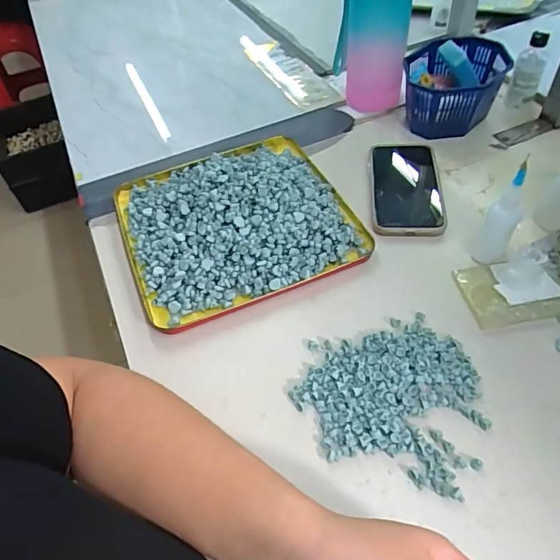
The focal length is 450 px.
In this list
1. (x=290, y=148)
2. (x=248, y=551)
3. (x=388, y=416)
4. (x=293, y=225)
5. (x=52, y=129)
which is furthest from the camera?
(x=52, y=129)

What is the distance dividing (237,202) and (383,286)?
0.178 m

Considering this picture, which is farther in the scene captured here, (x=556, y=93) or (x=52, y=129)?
(x=52, y=129)

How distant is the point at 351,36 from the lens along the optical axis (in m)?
0.658

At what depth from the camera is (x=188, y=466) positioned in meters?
0.287

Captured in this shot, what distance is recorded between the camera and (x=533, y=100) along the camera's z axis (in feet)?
2.159

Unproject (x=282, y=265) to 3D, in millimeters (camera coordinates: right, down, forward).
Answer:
(2, -15, 452)

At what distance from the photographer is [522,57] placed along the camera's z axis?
2.043 feet

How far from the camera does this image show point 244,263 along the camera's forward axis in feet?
1.494

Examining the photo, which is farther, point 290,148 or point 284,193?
point 290,148

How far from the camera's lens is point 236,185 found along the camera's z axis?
0.493m

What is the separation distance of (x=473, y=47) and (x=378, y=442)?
591mm

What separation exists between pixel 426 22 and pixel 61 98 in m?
0.686

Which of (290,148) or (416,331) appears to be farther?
(290,148)

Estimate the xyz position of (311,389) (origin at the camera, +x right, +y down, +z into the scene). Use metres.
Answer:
(0.026, 0.092, 0.380)

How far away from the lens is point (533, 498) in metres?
0.322

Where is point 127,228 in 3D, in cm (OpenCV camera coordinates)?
(-17.8, -5.9, 53.0)

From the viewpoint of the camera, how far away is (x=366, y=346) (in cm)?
40.1

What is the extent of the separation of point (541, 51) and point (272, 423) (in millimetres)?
600

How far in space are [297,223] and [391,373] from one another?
7.13 inches

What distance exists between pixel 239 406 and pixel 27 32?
2.395 m

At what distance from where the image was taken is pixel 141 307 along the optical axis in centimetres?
45.4

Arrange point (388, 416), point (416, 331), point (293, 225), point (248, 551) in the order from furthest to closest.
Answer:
1. point (293, 225)
2. point (416, 331)
3. point (388, 416)
4. point (248, 551)
